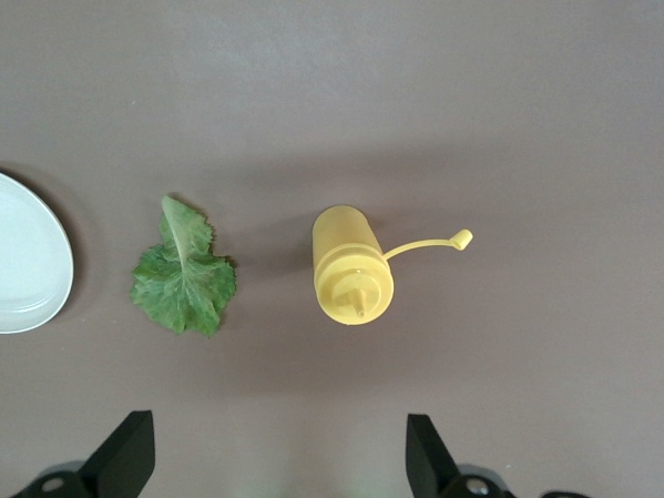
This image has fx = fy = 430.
In the picture from the camera on the wrist, what's the up/down difference between the yellow squeeze bottle and the gripper's direction line?
A. up: 3.1cm
B. down: 3.1cm
Answer: A.
Would you say the yellow squeeze bottle is left or right of the gripper?
A. right
B. left
Answer: A.
